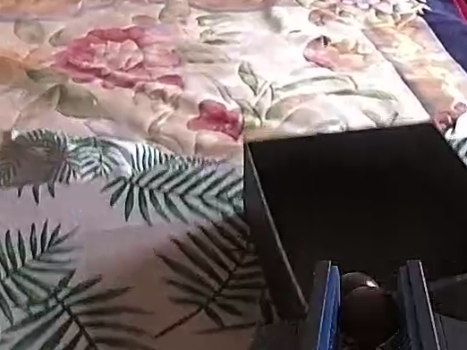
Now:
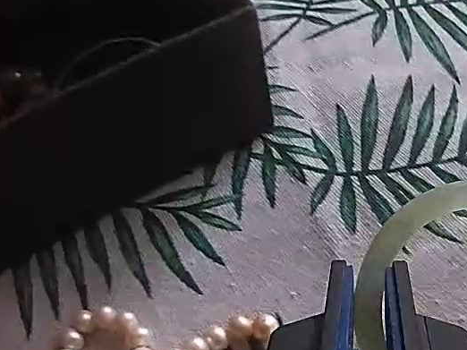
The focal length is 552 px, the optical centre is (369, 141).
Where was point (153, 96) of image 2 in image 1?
[464, 296]
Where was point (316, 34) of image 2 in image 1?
out of view
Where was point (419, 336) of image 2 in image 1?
on the gripper
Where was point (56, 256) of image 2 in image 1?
out of view
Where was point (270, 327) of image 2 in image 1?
out of view
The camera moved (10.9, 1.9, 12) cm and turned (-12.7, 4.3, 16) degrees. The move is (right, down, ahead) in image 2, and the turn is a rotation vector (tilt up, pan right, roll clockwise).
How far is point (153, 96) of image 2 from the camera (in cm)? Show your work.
In image 1: (464, 296)
Lens distortion: too large to triangulate
Depth ~ 16.7 cm
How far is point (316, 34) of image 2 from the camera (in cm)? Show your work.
In image 1: out of view, so can't triangulate
Depth ~ 25.4 cm
